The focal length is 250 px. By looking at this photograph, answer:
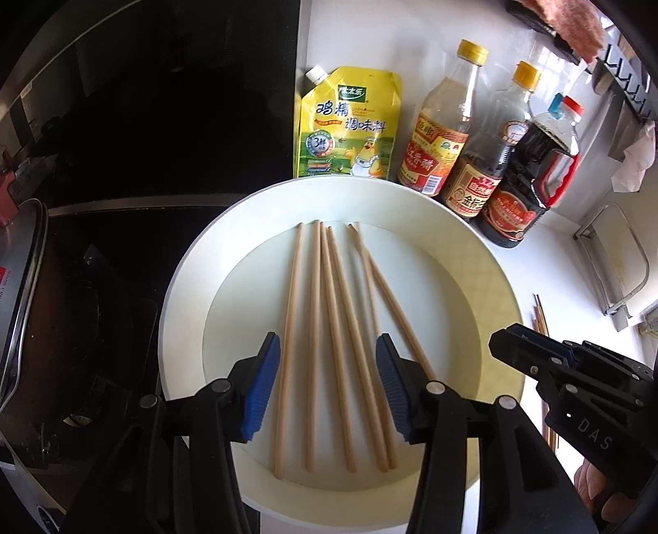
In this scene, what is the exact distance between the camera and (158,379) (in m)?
0.179

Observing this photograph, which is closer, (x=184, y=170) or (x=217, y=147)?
(x=217, y=147)

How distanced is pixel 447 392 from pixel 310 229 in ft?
0.717

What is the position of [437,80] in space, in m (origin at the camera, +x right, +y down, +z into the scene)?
(0.138, -0.241, 0.235)

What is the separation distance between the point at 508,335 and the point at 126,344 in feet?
0.984

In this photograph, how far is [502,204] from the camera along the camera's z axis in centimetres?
29.0

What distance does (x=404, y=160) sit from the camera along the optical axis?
11.70 inches

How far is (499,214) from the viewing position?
0.302 metres

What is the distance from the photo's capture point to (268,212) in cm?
23.2

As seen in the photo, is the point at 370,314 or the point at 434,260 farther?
the point at 434,260

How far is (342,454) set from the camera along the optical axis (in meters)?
0.154

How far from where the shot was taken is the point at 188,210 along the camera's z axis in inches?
11.74

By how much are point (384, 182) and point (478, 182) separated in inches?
5.66

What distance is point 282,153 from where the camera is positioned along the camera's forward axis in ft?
0.855

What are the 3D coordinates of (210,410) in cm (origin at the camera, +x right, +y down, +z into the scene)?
(-3.5, 4.3, 6.1)

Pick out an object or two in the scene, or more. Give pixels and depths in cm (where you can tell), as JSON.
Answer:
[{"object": "plate", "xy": [188, 313], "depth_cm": 17.1}, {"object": "dark stove", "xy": [102, 288]}, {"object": "metal pot lid", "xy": [20, 288]}, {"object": "big dark jug", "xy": [534, 181], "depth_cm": 24.0}, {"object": "clear vinegar bottle", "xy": [443, 126]}, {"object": "dark soy sauce bottle", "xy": [489, 159], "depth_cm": 25.0}]

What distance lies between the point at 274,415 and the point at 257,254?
5.92 inches

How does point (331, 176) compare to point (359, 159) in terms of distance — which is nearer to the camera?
point (331, 176)
